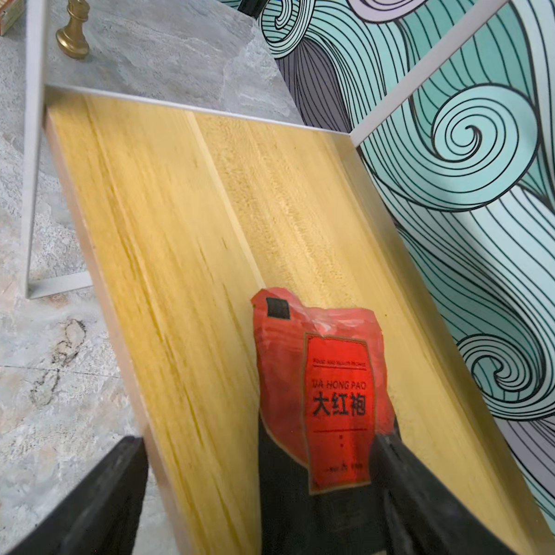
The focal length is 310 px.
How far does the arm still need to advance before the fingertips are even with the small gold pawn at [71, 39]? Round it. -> 30 centimetres.
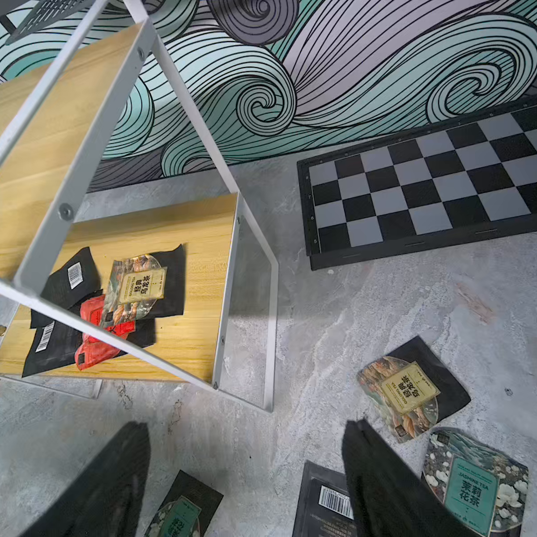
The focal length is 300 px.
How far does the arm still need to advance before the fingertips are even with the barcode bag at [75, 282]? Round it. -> 25 centimetres.
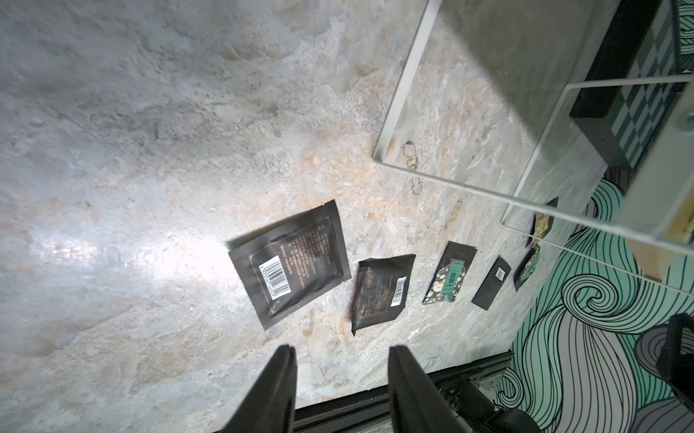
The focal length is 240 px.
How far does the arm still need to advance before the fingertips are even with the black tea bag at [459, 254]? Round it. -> 22 centimetres.
